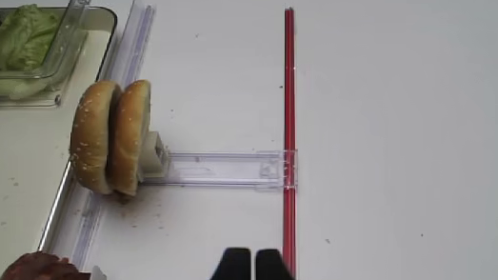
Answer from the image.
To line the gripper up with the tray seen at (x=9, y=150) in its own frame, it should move 21.4 centimeters left and 8.0 centimeters down.
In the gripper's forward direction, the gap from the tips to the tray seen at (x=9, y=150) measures 28.2 centimeters.
